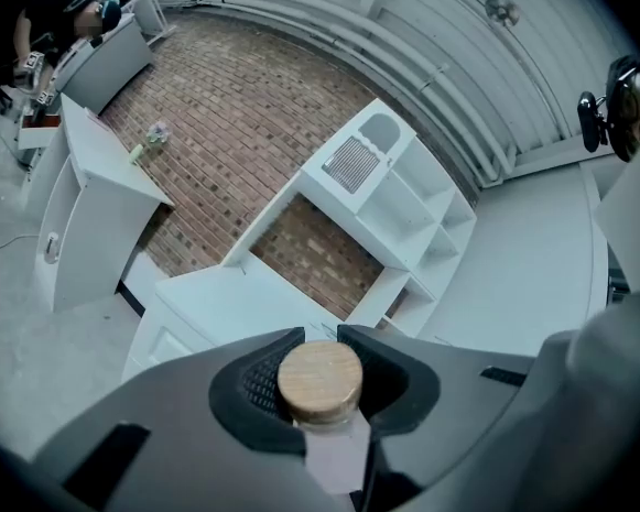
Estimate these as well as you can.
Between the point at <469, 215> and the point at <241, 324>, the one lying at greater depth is the point at <469, 215>.
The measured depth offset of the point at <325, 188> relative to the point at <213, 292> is 231 mm.
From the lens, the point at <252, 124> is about 851 mm away.
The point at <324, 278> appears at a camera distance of 1007 mm.
